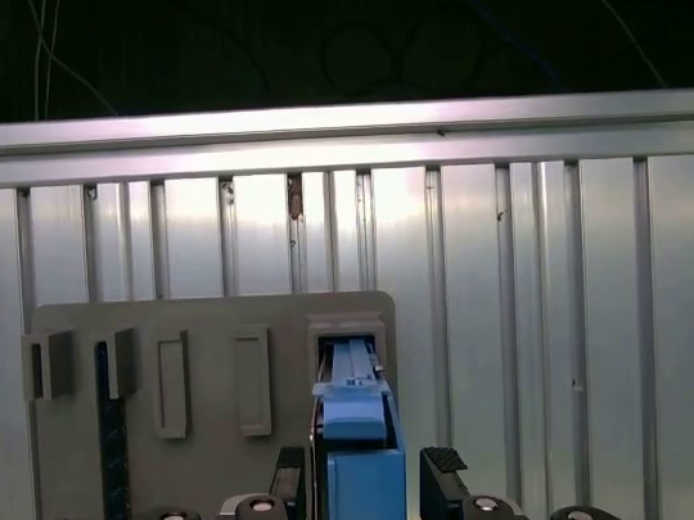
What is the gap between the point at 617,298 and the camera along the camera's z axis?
0.296 m

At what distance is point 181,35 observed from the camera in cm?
113.1

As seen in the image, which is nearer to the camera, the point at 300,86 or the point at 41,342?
the point at 41,342

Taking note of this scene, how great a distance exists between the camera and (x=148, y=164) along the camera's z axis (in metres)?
0.292

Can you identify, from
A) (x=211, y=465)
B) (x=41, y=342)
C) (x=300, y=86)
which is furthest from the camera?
(x=300, y=86)

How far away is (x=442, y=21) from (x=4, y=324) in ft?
3.572

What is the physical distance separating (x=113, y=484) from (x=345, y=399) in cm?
19.5

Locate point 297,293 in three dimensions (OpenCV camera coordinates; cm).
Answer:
(-2.9, 2.0, 29.6)

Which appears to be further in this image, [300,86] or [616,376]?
[300,86]

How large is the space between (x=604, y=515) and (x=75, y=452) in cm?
27.8

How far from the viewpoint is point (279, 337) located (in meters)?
0.283

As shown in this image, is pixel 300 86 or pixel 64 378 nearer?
pixel 64 378

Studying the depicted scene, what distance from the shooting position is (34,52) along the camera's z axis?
1.136 meters

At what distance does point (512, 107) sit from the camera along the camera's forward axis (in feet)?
0.965

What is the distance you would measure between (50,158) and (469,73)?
1.008m

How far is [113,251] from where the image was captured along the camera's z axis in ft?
0.957

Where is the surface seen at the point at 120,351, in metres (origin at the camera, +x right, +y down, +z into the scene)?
(-0.120, 0.048, 0.265)

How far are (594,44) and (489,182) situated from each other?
104.7cm

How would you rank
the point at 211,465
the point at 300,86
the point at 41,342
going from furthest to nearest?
the point at 300,86
the point at 211,465
the point at 41,342

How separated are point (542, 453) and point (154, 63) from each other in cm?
113.9

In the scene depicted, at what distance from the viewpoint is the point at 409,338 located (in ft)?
0.960

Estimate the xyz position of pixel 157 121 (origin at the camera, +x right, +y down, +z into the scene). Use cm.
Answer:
(-10.9, -8.0, 29.1)

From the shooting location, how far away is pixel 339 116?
293 mm
